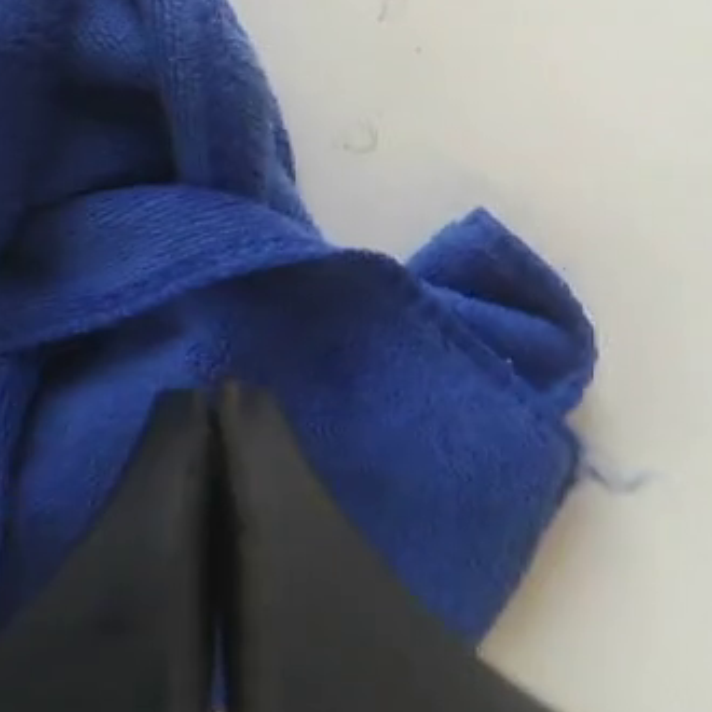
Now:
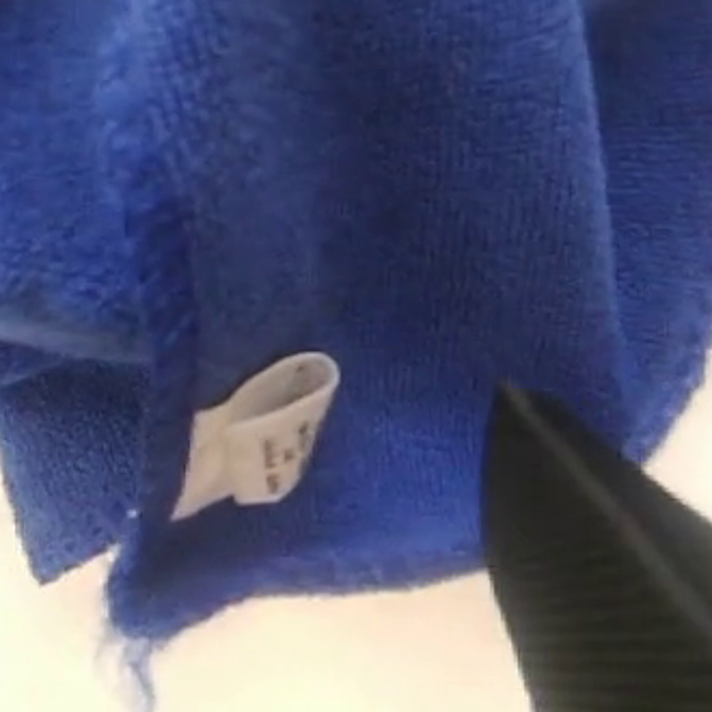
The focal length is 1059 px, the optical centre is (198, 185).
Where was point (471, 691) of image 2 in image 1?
out of view
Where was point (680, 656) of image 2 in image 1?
on the gripper
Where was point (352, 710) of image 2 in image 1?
out of view
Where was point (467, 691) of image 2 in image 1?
out of view
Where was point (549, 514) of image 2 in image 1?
on the gripper
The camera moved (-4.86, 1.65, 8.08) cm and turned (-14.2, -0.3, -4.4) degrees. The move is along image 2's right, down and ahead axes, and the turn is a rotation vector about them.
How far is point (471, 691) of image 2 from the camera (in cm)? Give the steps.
Same point in image 1: out of view, so can't triangulate
Estimated depth ≈ 17.8 cm
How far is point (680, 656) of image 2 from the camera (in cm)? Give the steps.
Same point in image 1: it moves with the camera, so can't triangulate
Estimated depth ≈ 7.5 cm
